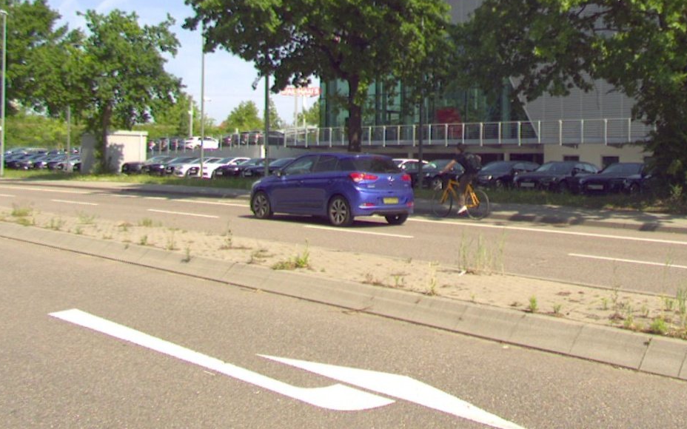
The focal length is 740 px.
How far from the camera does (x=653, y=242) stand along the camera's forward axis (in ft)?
41.7

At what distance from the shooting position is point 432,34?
985 inches

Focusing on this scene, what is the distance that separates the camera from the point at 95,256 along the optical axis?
10066 mm

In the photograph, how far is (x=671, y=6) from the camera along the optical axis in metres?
17.2

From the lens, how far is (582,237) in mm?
13636

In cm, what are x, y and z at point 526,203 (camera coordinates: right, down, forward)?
(508, -26, 2011)

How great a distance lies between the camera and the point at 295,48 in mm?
29322

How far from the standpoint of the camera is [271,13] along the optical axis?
21.5m

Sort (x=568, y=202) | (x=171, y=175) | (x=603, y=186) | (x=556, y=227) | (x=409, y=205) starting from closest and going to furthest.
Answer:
(x=409, y=205)
(x=556, y=227)
(x=568, y=202)
(x=603, y=186)
(x=171, y=175)

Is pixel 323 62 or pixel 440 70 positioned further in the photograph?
pixel 323 62

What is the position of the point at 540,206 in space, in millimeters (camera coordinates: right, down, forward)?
(5328, -187, 19604)

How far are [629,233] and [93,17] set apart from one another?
3380 centimetres

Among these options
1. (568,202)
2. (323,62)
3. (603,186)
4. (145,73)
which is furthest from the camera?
(145,73)

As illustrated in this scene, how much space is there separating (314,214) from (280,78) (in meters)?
13.2

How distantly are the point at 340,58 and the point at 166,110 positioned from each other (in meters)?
15.5

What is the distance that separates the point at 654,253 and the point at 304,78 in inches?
789

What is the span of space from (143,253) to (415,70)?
57.5 feet

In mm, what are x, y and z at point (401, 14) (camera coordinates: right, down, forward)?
(2007, -6755, 25094)

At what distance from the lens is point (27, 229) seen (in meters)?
12.3

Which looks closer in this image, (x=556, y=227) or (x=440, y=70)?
(x=556, y=227)

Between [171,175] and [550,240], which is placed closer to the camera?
[550,240]

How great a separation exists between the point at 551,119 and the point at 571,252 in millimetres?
32279

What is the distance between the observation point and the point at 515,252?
10.6 meters
